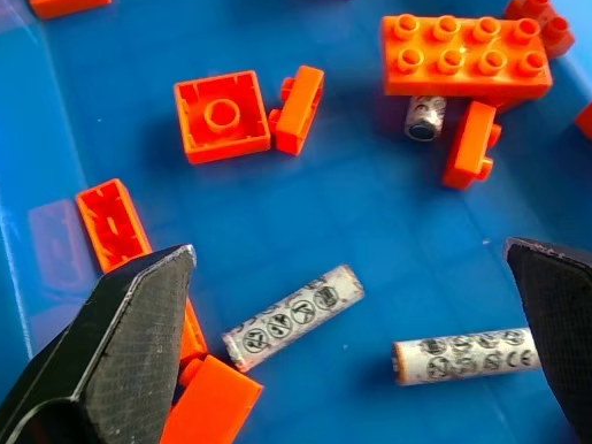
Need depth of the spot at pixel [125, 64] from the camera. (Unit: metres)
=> It's about 0.191 metres away.
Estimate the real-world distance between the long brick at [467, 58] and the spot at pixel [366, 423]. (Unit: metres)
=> I'd say 0.133 metres.
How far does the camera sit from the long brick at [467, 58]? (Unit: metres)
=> Approximately 0.166 metres.
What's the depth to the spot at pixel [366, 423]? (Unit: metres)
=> Around 0.141 metres.
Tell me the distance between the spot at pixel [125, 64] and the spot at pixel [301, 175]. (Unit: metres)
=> Straight line: 0.090 metres.
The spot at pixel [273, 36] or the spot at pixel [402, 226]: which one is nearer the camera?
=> Looks like the spot at pixel [402, 226].
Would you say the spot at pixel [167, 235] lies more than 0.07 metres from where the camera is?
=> yes
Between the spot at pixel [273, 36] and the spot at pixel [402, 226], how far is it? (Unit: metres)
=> That's roughly 0.100 metres.
